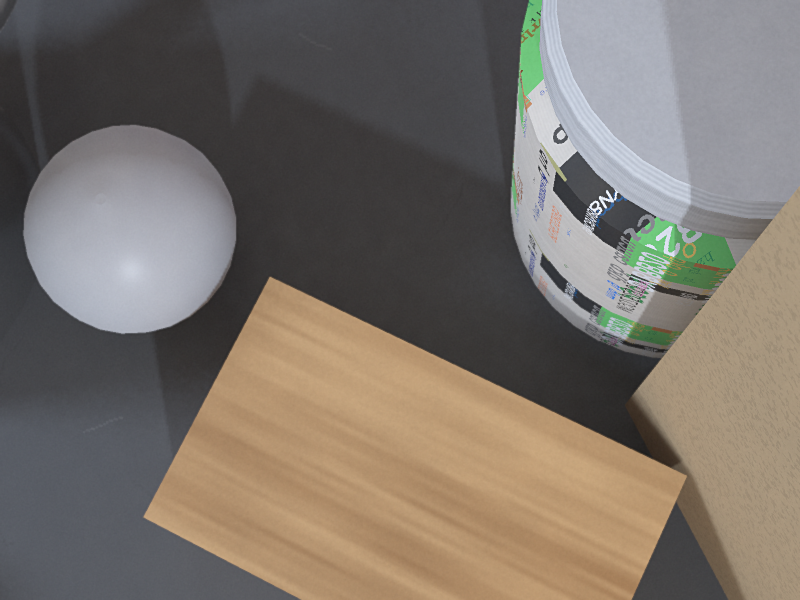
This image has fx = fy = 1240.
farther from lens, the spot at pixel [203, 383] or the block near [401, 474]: The spot at pixel [203, 383]
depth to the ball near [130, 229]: 0.25 m
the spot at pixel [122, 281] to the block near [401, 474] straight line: 0.07 m
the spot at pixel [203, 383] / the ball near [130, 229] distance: 0.05 m
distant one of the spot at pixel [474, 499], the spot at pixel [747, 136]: The spot at pixel [474, 499]
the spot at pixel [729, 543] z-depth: 0.24 m
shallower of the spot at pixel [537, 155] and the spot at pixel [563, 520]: The spot at pixel [537, 155]
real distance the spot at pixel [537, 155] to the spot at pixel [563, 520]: 0.07 m
